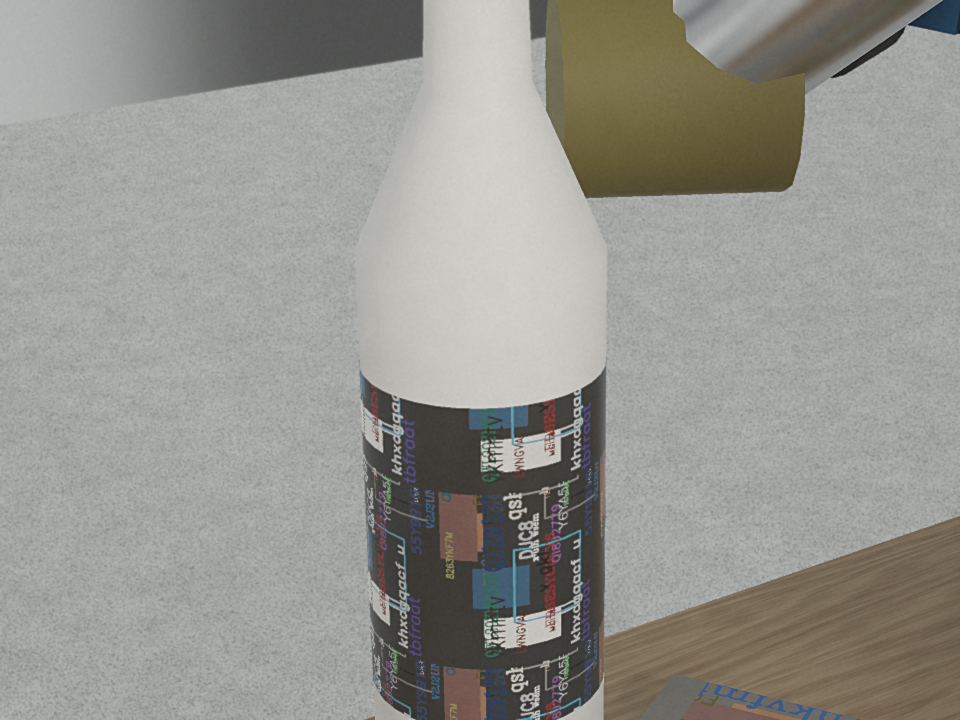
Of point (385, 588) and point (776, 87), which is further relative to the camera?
point (776, 87)

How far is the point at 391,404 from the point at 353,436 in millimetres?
2473

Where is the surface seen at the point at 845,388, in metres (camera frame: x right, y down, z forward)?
(0.591, 0.046, 3.190)

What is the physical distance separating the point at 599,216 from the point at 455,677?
3457mm

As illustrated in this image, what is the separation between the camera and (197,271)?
3.77 metres

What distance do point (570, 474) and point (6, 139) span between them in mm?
4249

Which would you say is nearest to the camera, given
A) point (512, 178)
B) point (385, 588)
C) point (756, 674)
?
point (512, 178)

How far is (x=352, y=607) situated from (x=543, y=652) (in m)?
1.97

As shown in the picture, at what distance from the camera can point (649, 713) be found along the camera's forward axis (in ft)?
2.22

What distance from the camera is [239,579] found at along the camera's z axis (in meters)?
2.63

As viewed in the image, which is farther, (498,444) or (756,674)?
(756,674)

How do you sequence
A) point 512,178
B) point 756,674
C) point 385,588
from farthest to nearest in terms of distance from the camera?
1. point 756,674
2. point 385,588
3. point 512,178

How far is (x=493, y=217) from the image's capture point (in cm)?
56.0

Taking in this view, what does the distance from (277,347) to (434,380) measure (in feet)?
9.34

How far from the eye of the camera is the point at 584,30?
721mm

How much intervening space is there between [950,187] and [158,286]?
1.68 metres

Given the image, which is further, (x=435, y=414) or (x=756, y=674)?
(x=756, y=674)

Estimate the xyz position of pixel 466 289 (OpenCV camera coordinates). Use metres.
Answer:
(-0.004, -0.020, 0.559)

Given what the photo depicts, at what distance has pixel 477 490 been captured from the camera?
583 millimetres

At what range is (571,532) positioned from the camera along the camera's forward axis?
0.60 metres

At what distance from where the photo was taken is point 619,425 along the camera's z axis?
307.1cm

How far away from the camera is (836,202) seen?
4093 mm

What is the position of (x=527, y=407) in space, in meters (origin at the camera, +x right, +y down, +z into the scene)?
(0.014, 0.014, 0.575)
